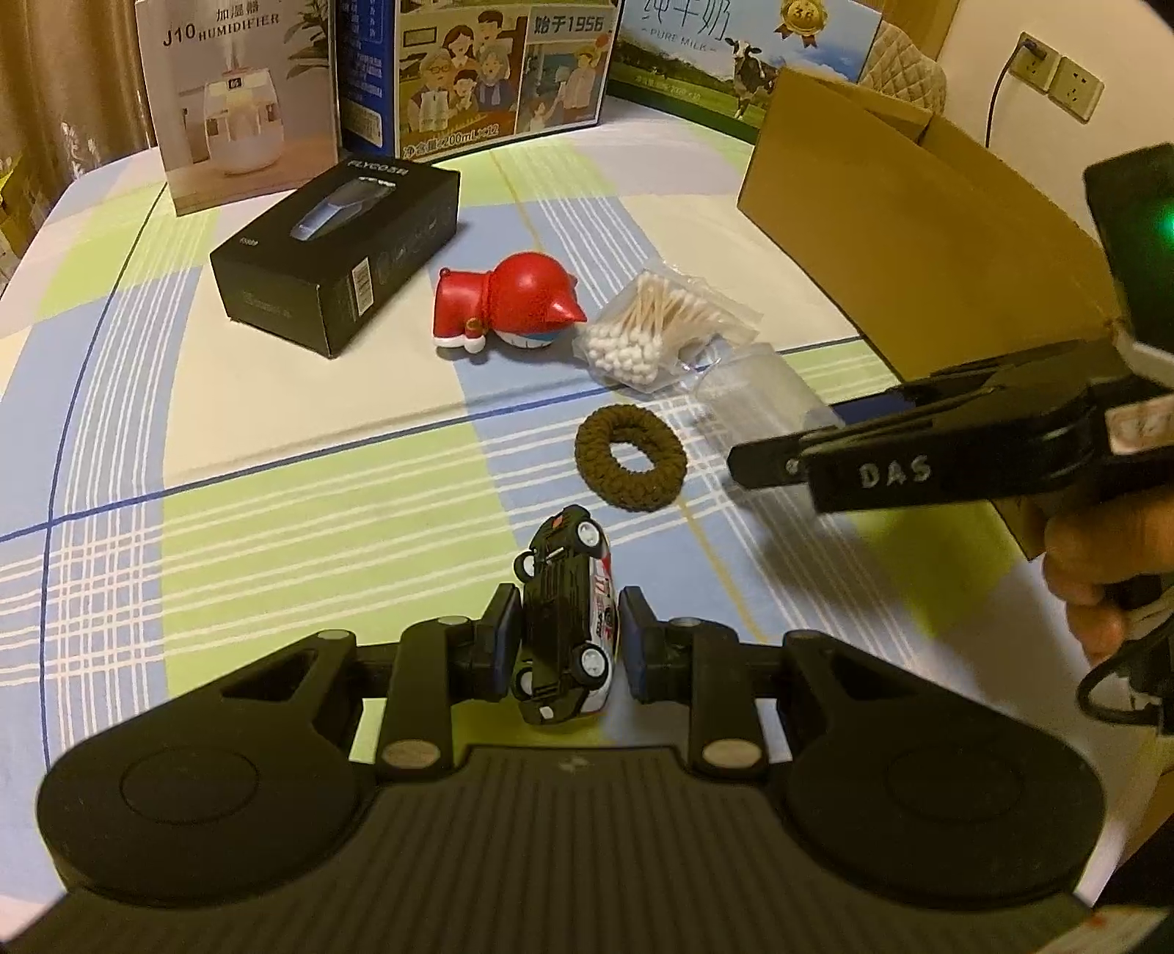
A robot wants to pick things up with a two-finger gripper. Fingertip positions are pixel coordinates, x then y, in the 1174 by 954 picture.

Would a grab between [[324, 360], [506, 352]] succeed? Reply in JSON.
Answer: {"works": false, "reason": "finger_hits_object"}

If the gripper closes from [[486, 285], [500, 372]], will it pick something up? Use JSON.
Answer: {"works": true}

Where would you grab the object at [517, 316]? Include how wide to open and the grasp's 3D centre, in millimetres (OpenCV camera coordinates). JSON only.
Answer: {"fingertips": [[428, 312], [593, 332]], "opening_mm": 82, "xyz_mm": [-31, -70, 258]}

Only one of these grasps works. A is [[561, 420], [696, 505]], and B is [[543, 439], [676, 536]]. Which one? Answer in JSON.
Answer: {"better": "A", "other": "slips"}

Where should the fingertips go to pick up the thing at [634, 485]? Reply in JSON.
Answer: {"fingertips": [[553, 432], [705, 489]]}

